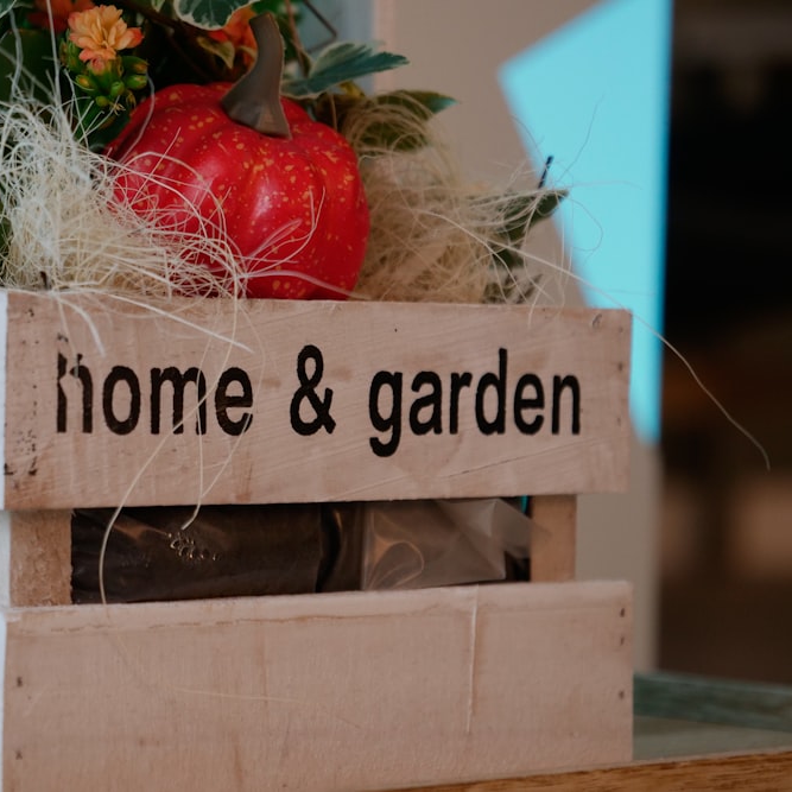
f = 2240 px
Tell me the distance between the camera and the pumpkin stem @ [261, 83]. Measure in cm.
55.5cm
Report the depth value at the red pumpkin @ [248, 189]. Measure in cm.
54.0cm
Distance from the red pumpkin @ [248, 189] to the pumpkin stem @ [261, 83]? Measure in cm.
3.2cm
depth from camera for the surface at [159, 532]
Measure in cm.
51.8cm
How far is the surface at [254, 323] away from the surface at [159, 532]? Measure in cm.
5.3cm
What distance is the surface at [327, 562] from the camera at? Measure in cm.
54.8cm
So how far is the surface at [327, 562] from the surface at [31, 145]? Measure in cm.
12.4cm
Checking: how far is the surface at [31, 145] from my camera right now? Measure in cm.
52.5cm
